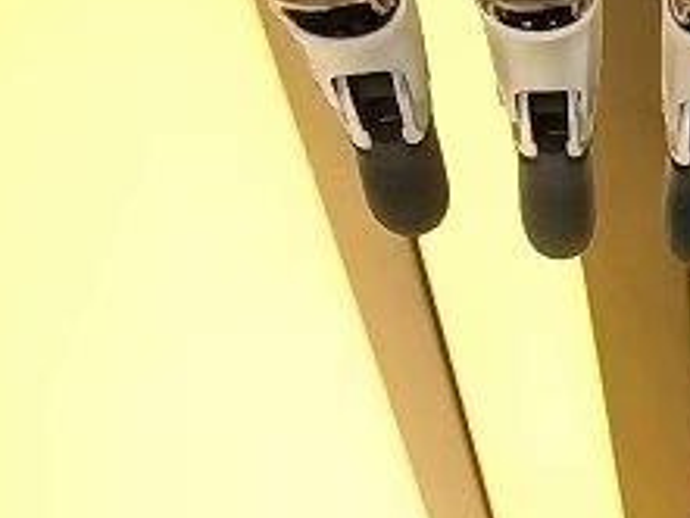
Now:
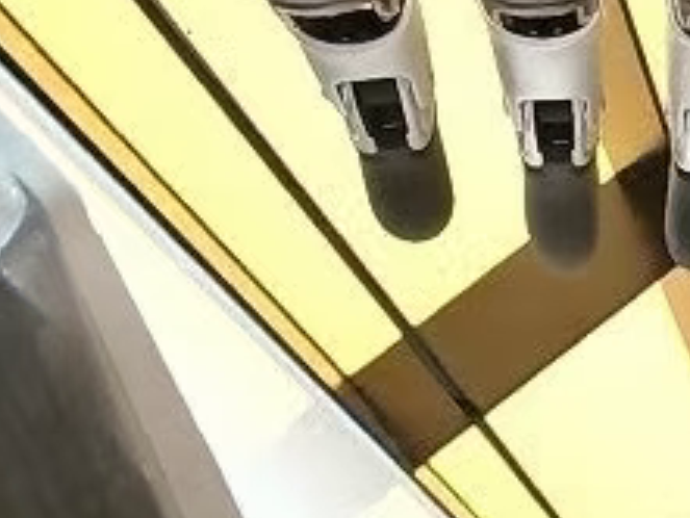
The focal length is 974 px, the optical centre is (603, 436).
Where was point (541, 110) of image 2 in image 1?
on the gripper
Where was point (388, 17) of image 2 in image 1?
on the gripper
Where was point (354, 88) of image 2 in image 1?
on the gripper
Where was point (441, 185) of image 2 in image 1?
on the gripper
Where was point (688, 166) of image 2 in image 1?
on the gripper
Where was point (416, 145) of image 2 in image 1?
on the gripper
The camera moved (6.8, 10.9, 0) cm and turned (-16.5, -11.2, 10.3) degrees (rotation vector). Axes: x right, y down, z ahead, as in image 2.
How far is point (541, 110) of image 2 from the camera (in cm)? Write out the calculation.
Match in image 1: it moves with the camera, so can't triangulate
Estimated depth ~ 15.3 cm
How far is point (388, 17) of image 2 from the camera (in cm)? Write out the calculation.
Match in image 1: it moves with the camera, so can't triangulate
Estimated depth ~ 11.3 cm
